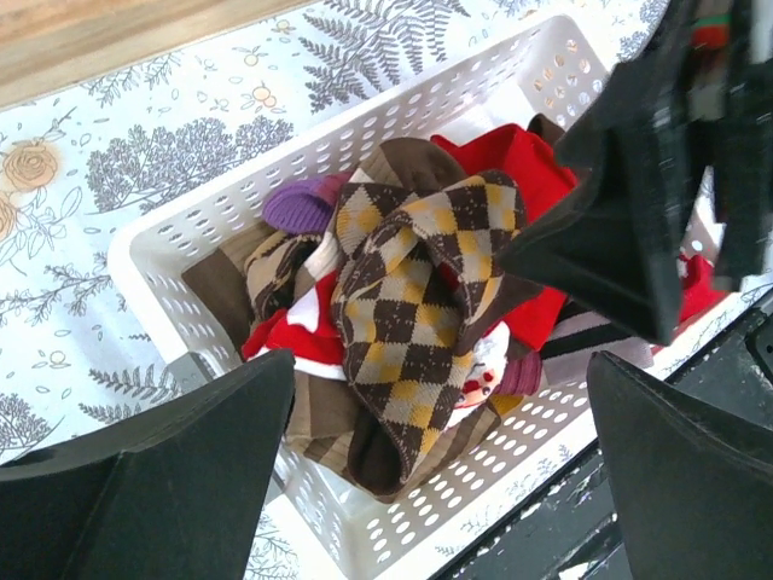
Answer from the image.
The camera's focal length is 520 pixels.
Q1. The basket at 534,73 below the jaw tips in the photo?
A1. no

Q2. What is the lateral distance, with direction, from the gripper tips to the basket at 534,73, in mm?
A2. right by 61mm

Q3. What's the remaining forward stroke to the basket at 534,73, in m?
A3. 0.269m

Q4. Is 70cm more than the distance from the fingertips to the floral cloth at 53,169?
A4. yes

